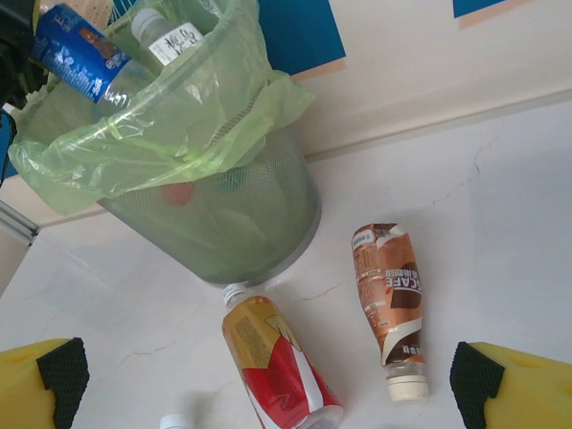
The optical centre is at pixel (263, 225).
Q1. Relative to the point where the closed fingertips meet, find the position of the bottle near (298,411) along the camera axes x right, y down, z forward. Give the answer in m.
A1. (0.027, 0.116, 0.207)

